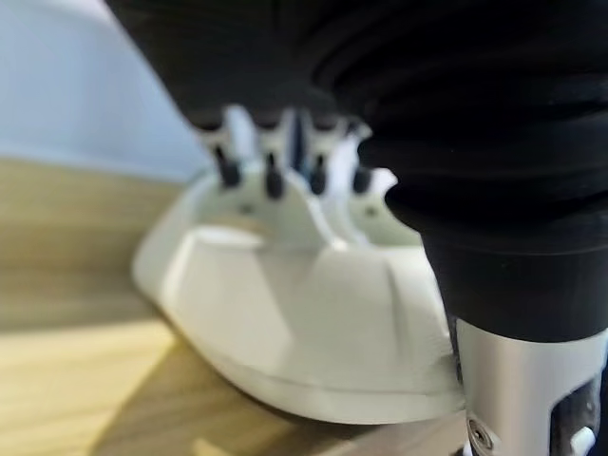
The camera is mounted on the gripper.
> what is distance of pixel (452, 403) to the camera
A rough figure will do.
Approx. 10 centimeters.
> Pixel (286, 306) is it farther from camera than pixel (28, 41)? Return a boolean.
False
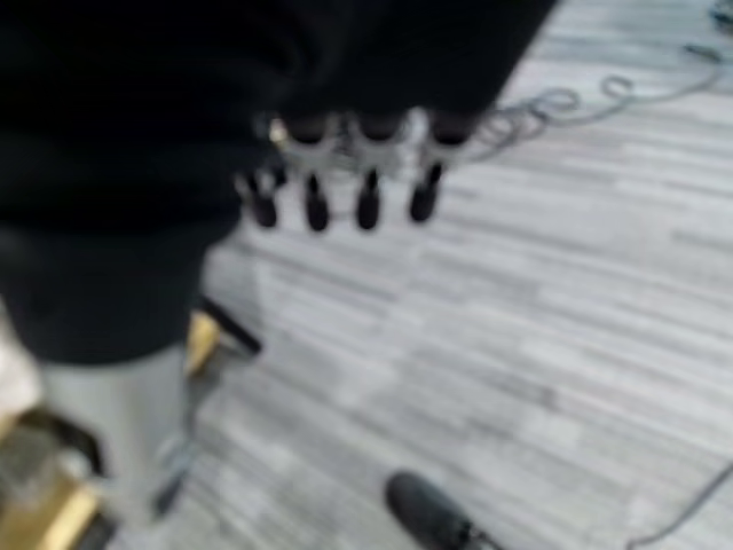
> what is distance of pixel (450, 110) to the camera
A rough figure will do.
Approx. 13 centimeters.
> Pixel (483, 221) is it farther from camera than pixel (269, 425)? Return a boolean.
True
